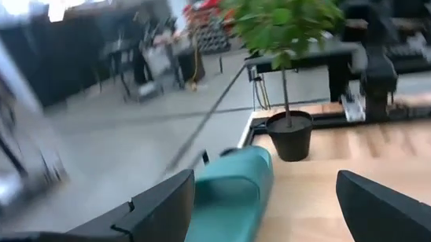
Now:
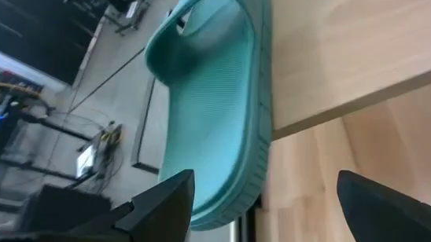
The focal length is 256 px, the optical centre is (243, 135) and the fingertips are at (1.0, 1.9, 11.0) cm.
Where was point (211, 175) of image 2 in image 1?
out of view
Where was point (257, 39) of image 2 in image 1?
[258, 214]
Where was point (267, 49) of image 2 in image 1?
[259, 221]
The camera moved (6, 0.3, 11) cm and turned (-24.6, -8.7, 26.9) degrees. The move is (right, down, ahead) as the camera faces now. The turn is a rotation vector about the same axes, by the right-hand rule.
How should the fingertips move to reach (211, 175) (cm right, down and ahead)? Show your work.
Match in image 1: out of view, so can't triangulate
Estimated depth: about 14.5 cm
Right of the camera = (x - centre x) * depth / focal length = (211 - 243) * 14.5 / 256 = -1.8 cm
Down from the camera = (y - centre y) * depth / focal length = (175 - 135) * 14.5 / 256 = 2.3 cm
Offset = (right, down, depth) - fingertips = (-1.8, 2.3, 14.5) - (1.0, 1.9, 11.0) = (-2.8, 0.4, 3.5) cm
If I closed now, would that point be between the fingertips? no
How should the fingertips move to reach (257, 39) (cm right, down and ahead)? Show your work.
Match in image 1: (258, 214)
Lens distortion: small
Corrected for the turn = (258, 214) rotated by (24.6, 8.7, -26.9) degrees = (305, 81)
Shift in x = 305 - 257 = 48 px
Pixels from centre = 305 - 243 = 62 px
Depth = (focal length * move right - pixels from centre * move ahead) / shift = (256 * 6 - 62 * 11) / 48 = (1536 - 682) / 48 = 854 / 48 = 17.8 cm
Right of the camera = (x - centre x) * depth / focal length = (257 - 243) * 17.8 / 256 = 1.0 cm
Down from the camera = (y - centre y) * depth / focal length = (39 - 135) * 17.8 / 256 = -6.7 cm
Offset = (right, down, depth) - fingertips = (1.0, -6.7, 17.8) - (1.0, 1.9, 11.0) = (0.0, -8.6, 6.8) cm
If I closed now, would that point be between the fingertips? no
